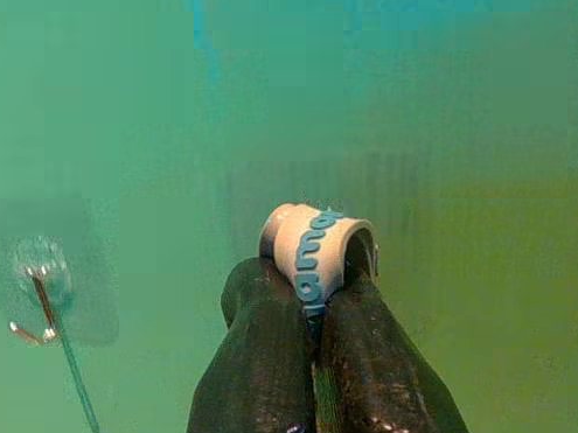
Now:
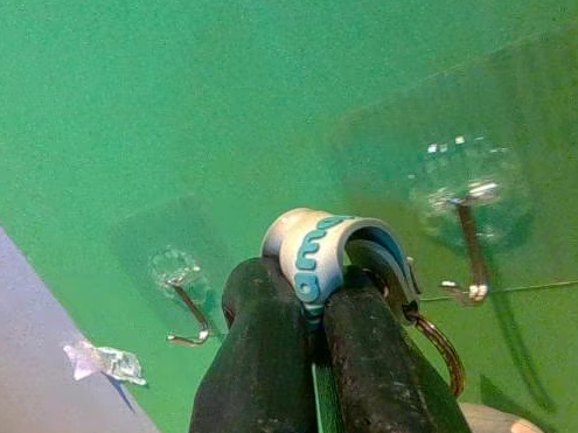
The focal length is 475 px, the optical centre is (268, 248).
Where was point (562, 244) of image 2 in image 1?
hidden
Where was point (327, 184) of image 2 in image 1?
[214, 214]
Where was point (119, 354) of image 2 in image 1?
out of view
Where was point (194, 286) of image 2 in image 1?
[54, 282]
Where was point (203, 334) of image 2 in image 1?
[49, 333]
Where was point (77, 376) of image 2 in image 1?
out of view
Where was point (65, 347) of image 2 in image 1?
out of view
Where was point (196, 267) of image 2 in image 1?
[64, 263]
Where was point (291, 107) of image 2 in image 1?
[203, 140]
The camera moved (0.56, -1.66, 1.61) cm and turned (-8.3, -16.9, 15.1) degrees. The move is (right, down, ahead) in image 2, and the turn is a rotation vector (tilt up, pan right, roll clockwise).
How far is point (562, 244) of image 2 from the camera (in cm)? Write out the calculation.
Match in image 1: hidden, so can't triangulate
Depth by eye ≈ 12.0 cm
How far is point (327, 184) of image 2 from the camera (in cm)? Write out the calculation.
Match in image 1: (214, 214)
Lens distortion: small
With the camera's turn undone = (214, 214) rotated by (8.3, 16.9, -15.1) degrees = (338, 140)
Disparity in y = 140 − 184 = -44 px
Pixels from centre = 140 − 248 = -108 px
Depth = (focal length × move down − pixels from centre × move ahead) / disparity = (475 × (-1.66) − (-108) × 1.61) / (-44) = (-788.5 − (-173.88)) / (-44) = -614.62 / (-44) = 14.0 cm
